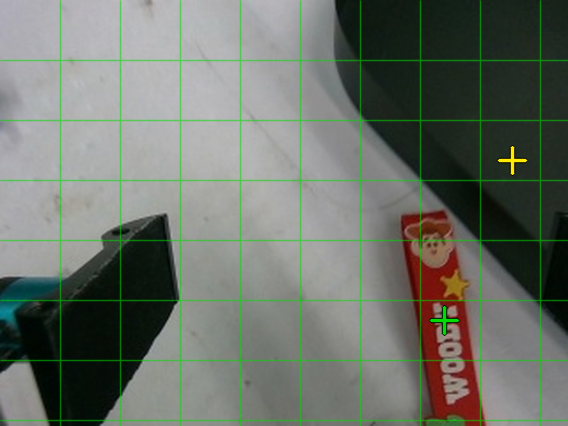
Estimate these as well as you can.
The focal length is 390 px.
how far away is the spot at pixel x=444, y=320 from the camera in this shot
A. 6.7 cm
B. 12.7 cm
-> B
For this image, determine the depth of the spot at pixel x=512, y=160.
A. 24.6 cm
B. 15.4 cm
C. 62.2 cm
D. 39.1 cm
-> B
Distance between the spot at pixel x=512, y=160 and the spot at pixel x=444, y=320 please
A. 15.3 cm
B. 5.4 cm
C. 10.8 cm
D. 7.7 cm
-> D
